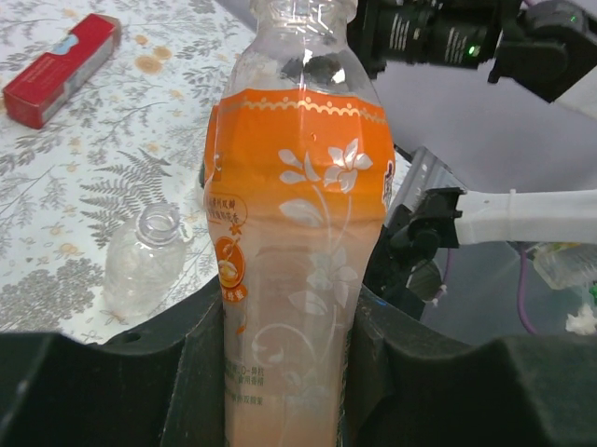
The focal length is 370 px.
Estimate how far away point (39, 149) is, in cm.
45.3
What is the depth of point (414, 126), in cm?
77.5
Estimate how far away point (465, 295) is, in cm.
66.1
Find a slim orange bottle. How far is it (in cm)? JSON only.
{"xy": [299, 172], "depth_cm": 8.0}
